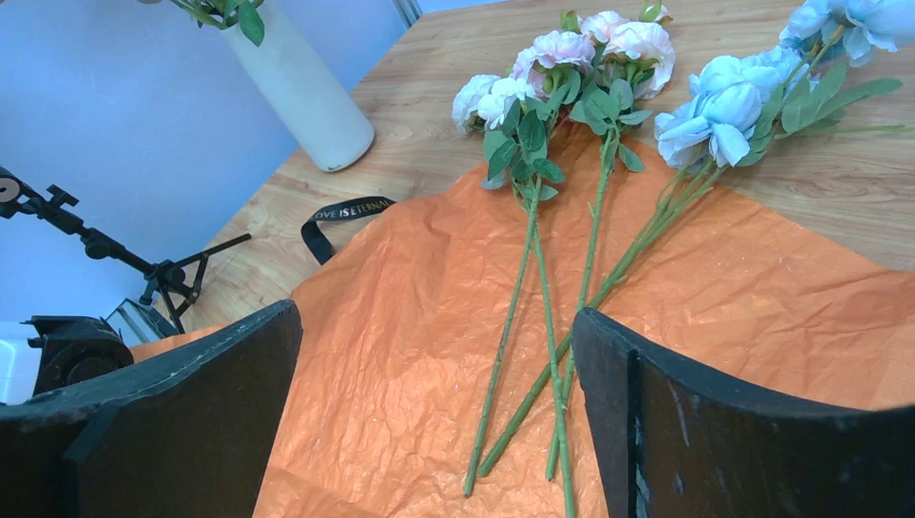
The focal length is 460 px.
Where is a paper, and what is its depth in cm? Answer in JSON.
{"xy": [748, 294], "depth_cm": 31.0}
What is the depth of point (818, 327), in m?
0.274
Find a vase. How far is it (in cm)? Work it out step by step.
Position in the image: (310, 99)
Opposite edges: (263, 38), (355, 160)
Size in pixels = √((355 - 263)² + (160 - 38)²) = 153 px
True size ≈ 18.1 cm
Distance from the camera = focal length · true size / size in pixels = 460 · 18.1 / 153 = 54.4 cm
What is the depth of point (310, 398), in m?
0.416
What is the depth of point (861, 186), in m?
0.323
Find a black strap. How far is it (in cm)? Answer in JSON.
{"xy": [360, 207], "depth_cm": 55.9}
